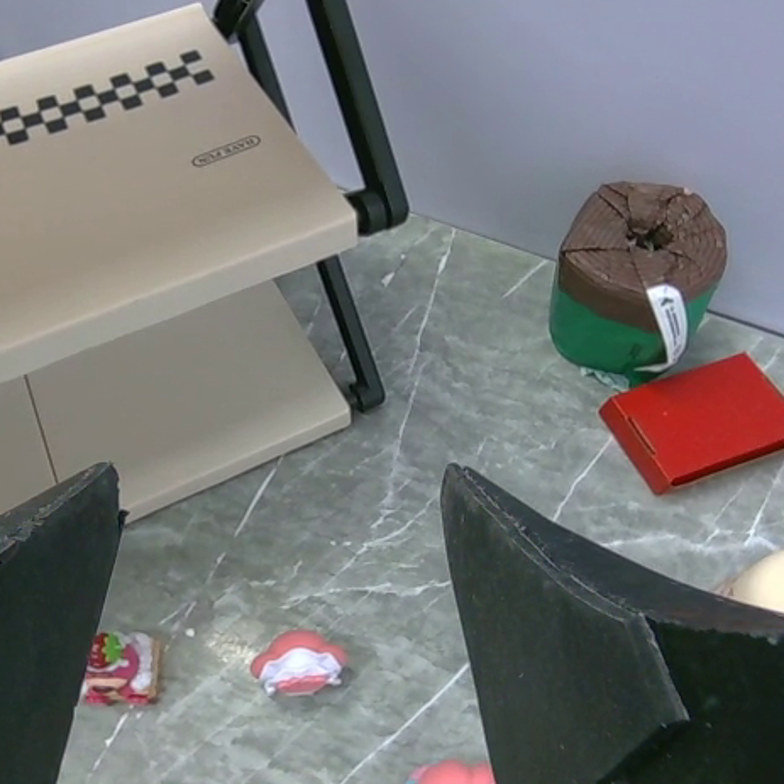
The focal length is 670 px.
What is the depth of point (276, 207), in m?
0.359
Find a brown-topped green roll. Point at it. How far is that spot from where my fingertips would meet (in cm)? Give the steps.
Where the fingertips would meet: at (278, 480), depth: about 14.9 cm
Brown-topped green roll: at (637, 236), depth: about 50.7 cm
Forward = object depth - fingertip depth = 50.7 - 14.9 = 35.8 cm
Right of the fingertips: about 26.3 cm
Down from the fingertips: about -14.3 cm
Distance = sqrt(forward^2 + right^2 + down^2) = sqrt(35.8^2 + 26.3^2 + (-14.3)^2) = 46.7 cm
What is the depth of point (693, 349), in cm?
57.6
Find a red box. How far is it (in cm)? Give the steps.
Pixel: (690, 425)
Opposite edges: (624, 449), (780, 392)
Size in pixels = sqrt((780 - 624)^2 + (449 - 392)^2) = 166 px
True size: about 13.3 cm
Depth = focal length * true size / size in pixels = 670 * 13.3 / 166 = 53.7 cm
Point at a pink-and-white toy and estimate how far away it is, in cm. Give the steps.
Pixel: (302, 662)
Opposite edges: (253, 662), (346, 662)
Size in pixels = 346 - 253 = 93 px
True size: about 5.8 cm
Depth = focal length * true size / size in pixels = 670 * 5.8 / 93 = 41.8 cm
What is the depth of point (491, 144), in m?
0.581
